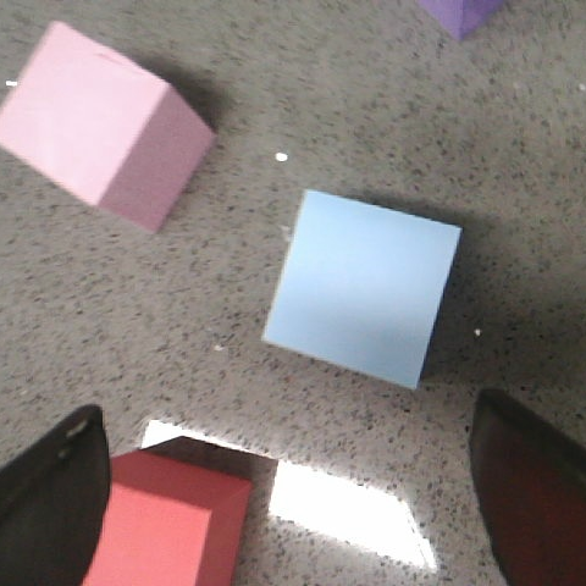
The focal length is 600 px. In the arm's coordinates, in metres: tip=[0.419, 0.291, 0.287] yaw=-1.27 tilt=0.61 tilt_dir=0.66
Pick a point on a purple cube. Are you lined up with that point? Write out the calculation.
Purple cube: at (465, 21)
Where the gripper would land, going straight down: (384, 419)
Offset right in the picture: about 0.047 m
Offset up in the picture: about 0.173 m
Picture right, in the arm's axes = (cos(yaw), sin(yaw)) = (cos(-1.27), sin(-1.27)) = (0.296, -0.955)
Picture up, in the arm's axes = (-sin(yaw), cos(yaw)) = (0.955, 0.296)
Move = offset right * picture right + offset up * picture up = 0.047 * (0.296, -0.955) + 0.173 * (0.955, 0.296) = (0.179, 0.006) m
Goal = tip + move = (0.419, 0.291) + (0.179, 0.006) = (0.598, 0.297) m
Length of the move = sqrt(0.179^2 + 0.006^2) = 0.179 m
Lined up (within 0.02 m)? 0.179 >= 0.02, so no
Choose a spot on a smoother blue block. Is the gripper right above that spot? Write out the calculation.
Smoother blue block: at (365, 271)
Where the gripper would land, going straight down: (384, 419)
Offset right in the picture: about 0.003 m
Offset up in the picture: about 0.054 m
Picture right, in the arm's axes = (cos(yaw), sin(yaw)) = (cos(-1.27), sin(-1.27)) = (0.296, -0.955)
Picture up, in the arm's axes = (-sin(yaw), cos(yaw)) = (0.955, 0.296)
Move = offset right * picture right + offset up * picture up = 0.003 * (0.296, -0.955) + 0.054 * (0.955, 0.296) = (0.052, 0.013) m
Goal = tip + move = (0.419, 0.291) + (0.052, 0.013) = (0.471, 0.304) m
Length of the move = sqrt(0.052^2 + 0.013^2) = 0.054 m
Lined up (within 0.02 m)? 0.054 >= 0.02, so no
